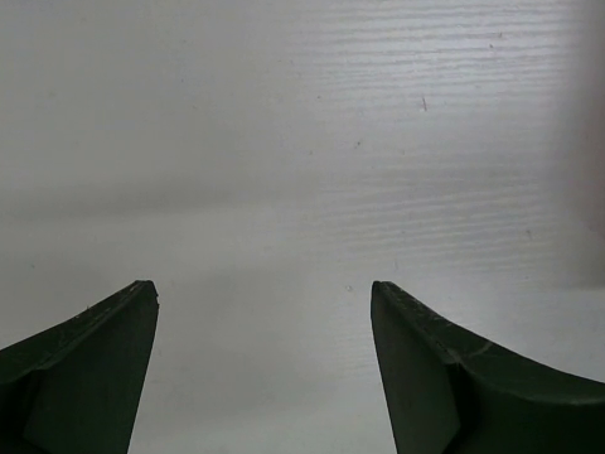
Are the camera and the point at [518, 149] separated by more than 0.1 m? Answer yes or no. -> yes
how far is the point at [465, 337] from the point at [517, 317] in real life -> ~0.168 m
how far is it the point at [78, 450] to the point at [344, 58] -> About 0.186 m, straight-line.
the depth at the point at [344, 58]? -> Somewhere near 0.221 m.
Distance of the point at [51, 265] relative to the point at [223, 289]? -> roughly 0.084 m
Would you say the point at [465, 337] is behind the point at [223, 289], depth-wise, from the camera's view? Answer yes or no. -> no
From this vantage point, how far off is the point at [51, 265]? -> 0.230 m from the camera.
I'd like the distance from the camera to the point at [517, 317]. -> 0.247 m, roughly.
